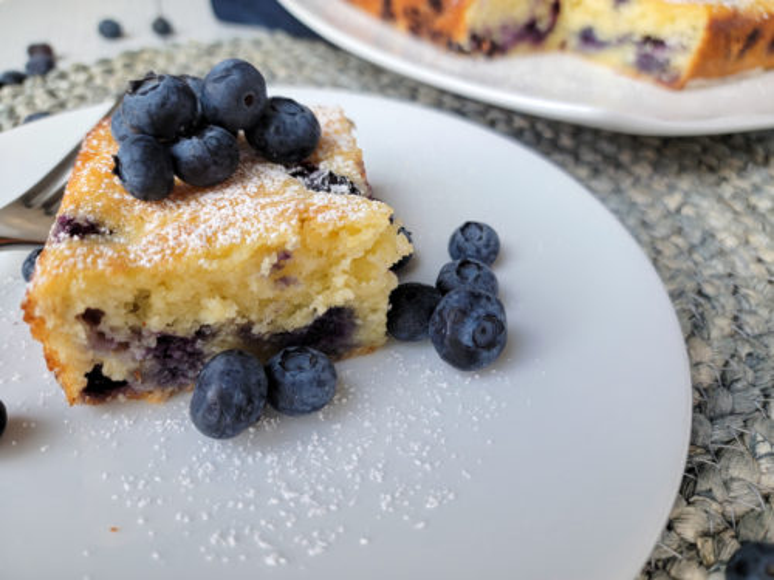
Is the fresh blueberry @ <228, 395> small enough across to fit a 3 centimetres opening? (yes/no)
Yes
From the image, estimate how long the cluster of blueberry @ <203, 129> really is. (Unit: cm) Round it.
4 centimetres
